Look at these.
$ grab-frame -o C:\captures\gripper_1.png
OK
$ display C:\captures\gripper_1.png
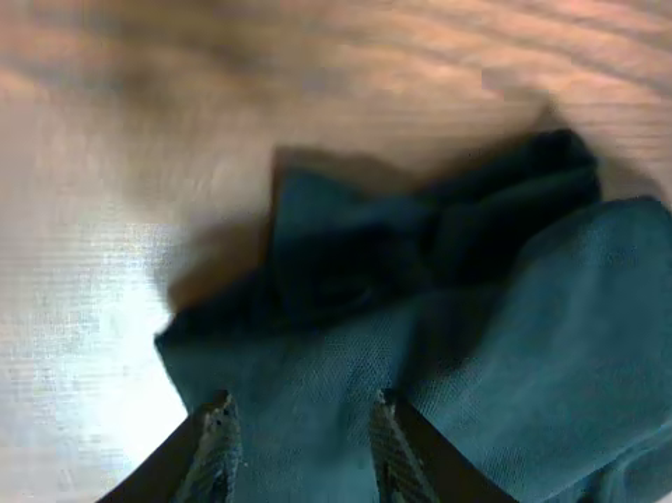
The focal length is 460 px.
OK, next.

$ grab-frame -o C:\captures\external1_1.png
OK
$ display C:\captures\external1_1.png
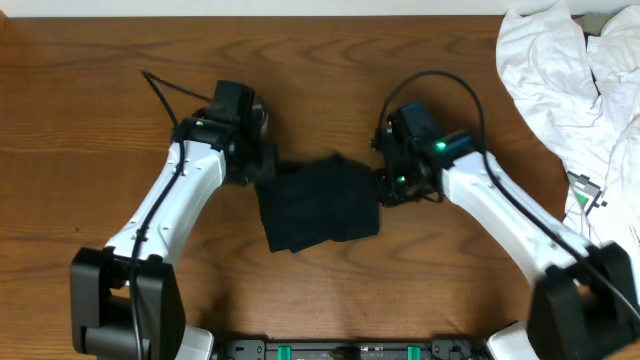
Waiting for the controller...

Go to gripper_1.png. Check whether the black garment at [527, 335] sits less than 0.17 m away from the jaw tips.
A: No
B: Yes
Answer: B
